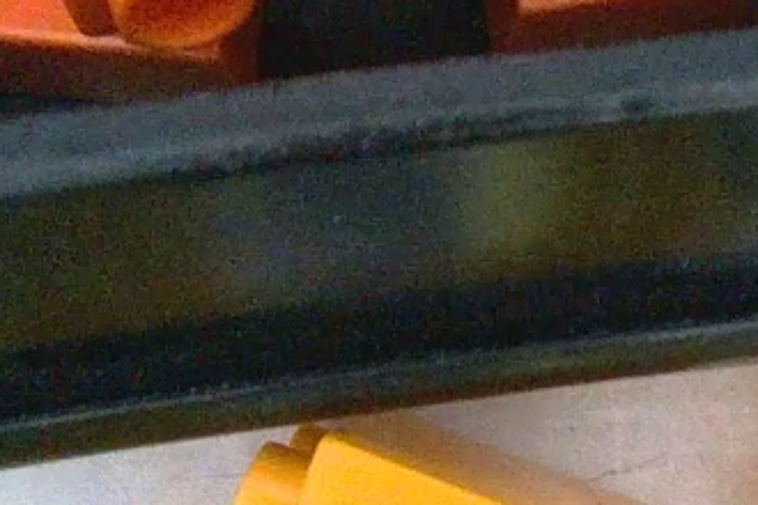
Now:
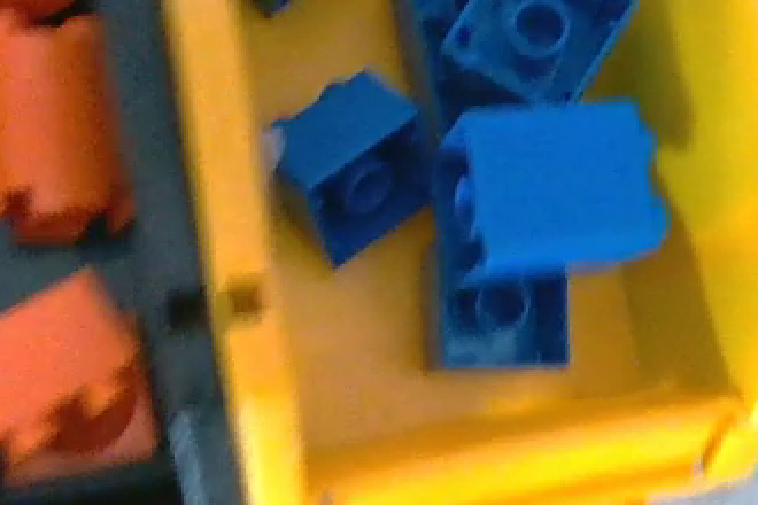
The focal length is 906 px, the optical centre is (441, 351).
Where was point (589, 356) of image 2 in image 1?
out of view
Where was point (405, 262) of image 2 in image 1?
out of view
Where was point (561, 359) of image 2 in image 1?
out of view
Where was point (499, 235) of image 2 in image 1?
out of view
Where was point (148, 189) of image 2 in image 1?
out of view
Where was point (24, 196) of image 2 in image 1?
out of view
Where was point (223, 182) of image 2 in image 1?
out of view
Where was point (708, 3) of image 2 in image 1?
out of view
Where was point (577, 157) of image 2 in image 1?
out of view
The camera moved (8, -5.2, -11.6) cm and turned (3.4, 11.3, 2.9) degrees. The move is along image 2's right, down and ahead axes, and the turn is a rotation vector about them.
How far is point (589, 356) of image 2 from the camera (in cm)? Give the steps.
Match in image 1: out of view, so can't triangulate
Depth: about 24.1 cm
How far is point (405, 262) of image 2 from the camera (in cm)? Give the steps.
Match in image 1: out of view, so can't triangulate
Depth: about 23.2 cm
